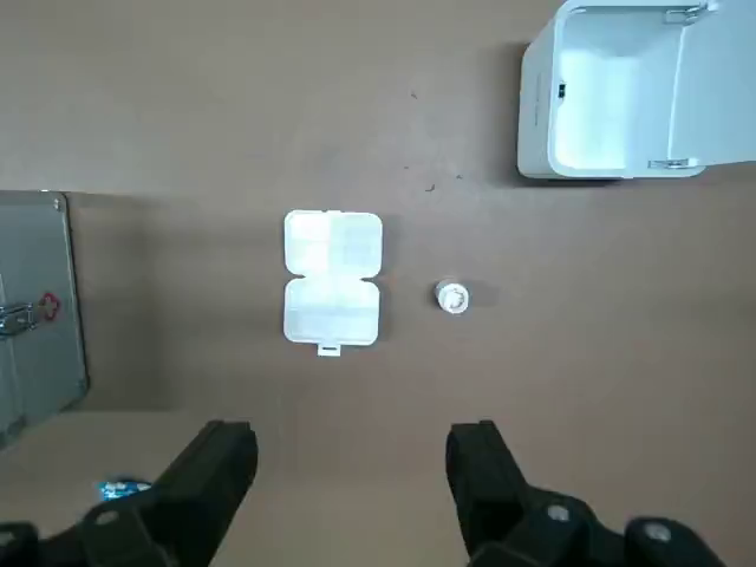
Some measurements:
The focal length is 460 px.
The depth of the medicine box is 532 mm.
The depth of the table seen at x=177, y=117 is 509 mm.
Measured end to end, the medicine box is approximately 164 mm.
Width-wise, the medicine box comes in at 100 mm.
